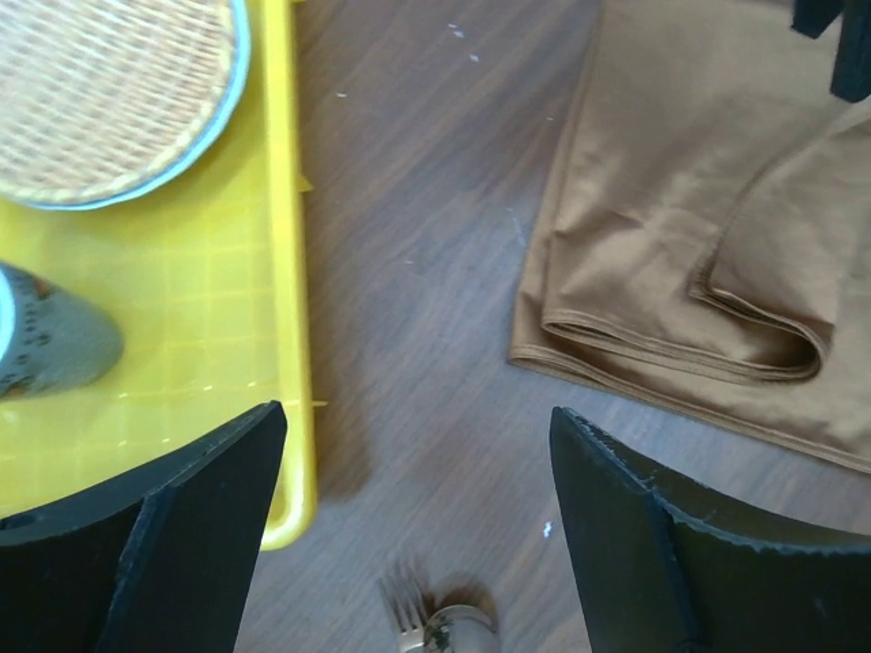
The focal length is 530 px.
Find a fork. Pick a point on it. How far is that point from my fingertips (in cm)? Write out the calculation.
Where the fingertips would meet: pixel (414, 418), depth: about 14.8 cm
Fork: pixel (403, 595), depth: about 28.6 cm
Forward = object depth - fingertip depth = 28.6 - 14.8 = 13.8 cm
Right of the fingertips: about -1.4 cm
Down from the fingertips: about 11.9 cm
Distance = sqrt(forward^2 + right^2 + down^2) = sqrt(13.8^2 + (-1.4)^2 + 11.9^2) = 18.3 cm
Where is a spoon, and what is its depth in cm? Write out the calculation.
Location: (457, 629)
Opposite edges: (425, 628), (494, 628)
Span in pixels = 494 - 425 = 69 px
Real span: about 3.5 cm
Depth = focal length * real span / span in pixels = 530 * 3.5 / 69 = 26.9 cm
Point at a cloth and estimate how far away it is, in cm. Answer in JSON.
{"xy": [697, 279], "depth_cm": 30.1}
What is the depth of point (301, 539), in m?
0.29
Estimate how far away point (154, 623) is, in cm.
8.2
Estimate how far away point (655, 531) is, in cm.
7.7
